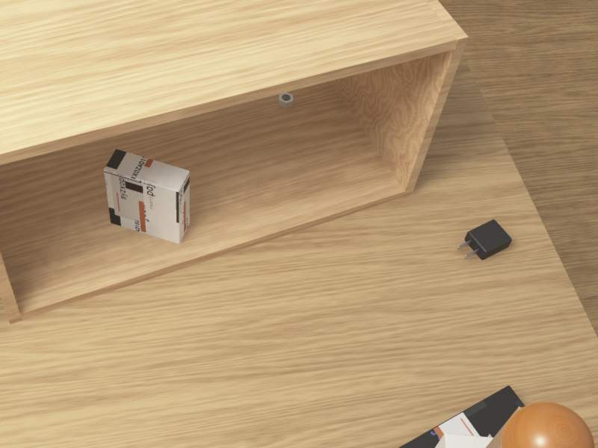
[request] What's the distance to the box near (147, 196) from the camera position? No need to be exact.
[reply] 75 centimetres
[request] How far off is the charger near (486, 240) from whoever took this picture? No need to be exact.
[reply] 84 centimetres
[request] Say the depth of the point at (445, 137). No need to be exact.
[reply] 95 centimetres
[request] What is the true 3D distance from the nut near (284, 102) to the box near (147, 196)? No need to be exact.
[reply] 24 centimetres
[request] Tell me the distance from the viewpoint to the nut near (284, 102). No need to be exact.
[reply] 92 centimetres
[request] what depth is the point at (475, 232) at
No need to be exact.
[reply] 84 centimetres
[request] Give the depth of the point at (486, 246) relative to the camera. No need to be exact.
[reply] 83 centimetres
[request] How far is the point at (154, 184) from where the picture was taken? No need to be exact.
[reply] 73 centimetres
